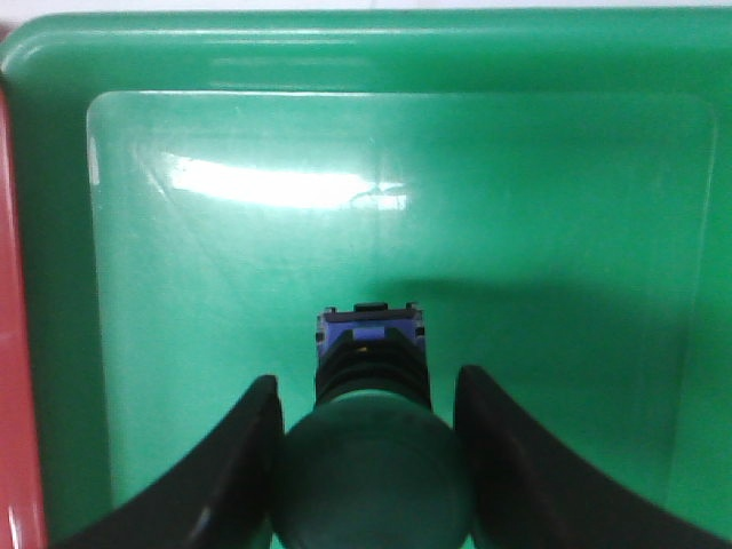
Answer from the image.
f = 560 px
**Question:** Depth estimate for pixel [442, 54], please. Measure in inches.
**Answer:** 6.6in

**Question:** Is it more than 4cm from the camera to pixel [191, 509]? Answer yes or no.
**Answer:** Yes

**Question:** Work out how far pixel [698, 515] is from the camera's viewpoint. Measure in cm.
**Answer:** 19.9cm

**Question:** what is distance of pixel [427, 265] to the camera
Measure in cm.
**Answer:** 20.5cm

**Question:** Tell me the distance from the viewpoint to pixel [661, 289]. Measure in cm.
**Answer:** 19.7cm

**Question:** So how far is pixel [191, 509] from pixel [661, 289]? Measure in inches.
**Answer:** 7.1in

